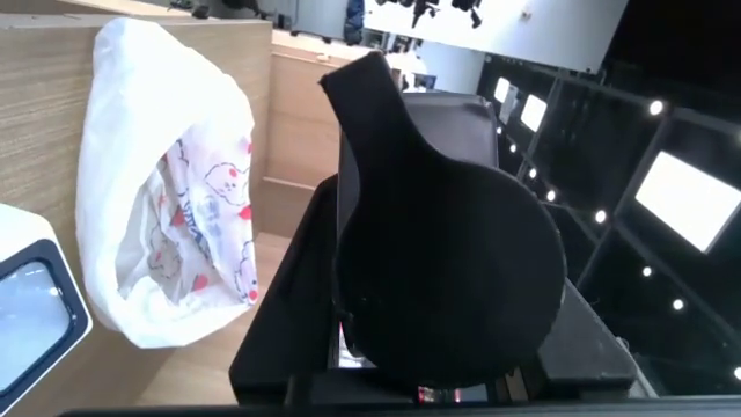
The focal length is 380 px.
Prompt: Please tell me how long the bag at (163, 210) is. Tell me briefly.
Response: In the real world, the longest dimension of the bag at (163, 210) is about 31.4 centimetres.

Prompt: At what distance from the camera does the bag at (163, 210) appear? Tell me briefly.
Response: The distance from the camera to the bag at (163, 210) is 47.2 centimetres.

